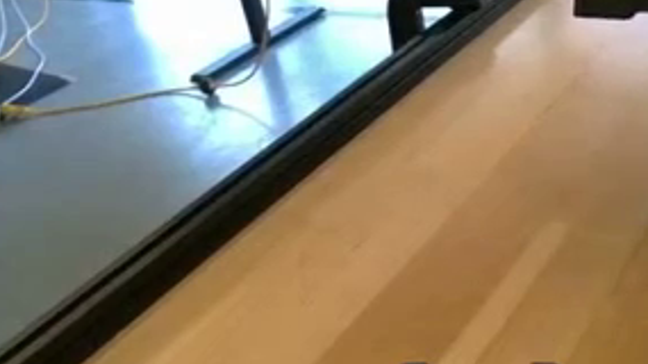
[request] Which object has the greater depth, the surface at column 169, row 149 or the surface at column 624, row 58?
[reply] The surface at column 169, row 149, by depth.
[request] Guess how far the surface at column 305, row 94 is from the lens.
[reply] Looks like 269.2 centimeters.
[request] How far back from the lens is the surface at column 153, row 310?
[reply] 35.8 centimeters or so.
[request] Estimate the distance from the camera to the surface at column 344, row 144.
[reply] Roughly 46.7 centimeters from the viewpoint.
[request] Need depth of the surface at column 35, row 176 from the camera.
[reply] 256.5 centimeters from the camera.
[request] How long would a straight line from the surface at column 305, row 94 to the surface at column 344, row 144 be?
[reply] Around 224.4 centimeters.
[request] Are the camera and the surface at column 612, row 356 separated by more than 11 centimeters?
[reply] Yes.
